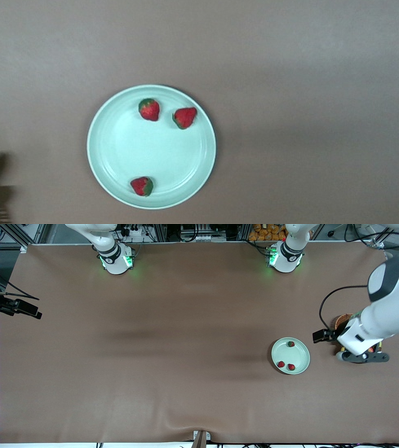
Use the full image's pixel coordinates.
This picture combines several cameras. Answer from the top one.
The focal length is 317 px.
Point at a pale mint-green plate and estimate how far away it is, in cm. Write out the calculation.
Location: (136, 147)
Edge pixels: (86, 147), (216, 147)
Apparent size = 216 − 86 = 130 px
Physical size ≈ 20.1 cm
Distance from the camera = focal length × physical size ÷ apparent size = 317 × 20.1 ÷ 130 = 49.0 cm
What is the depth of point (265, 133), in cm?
50.2
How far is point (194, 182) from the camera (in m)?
0.509
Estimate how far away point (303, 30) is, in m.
0.465
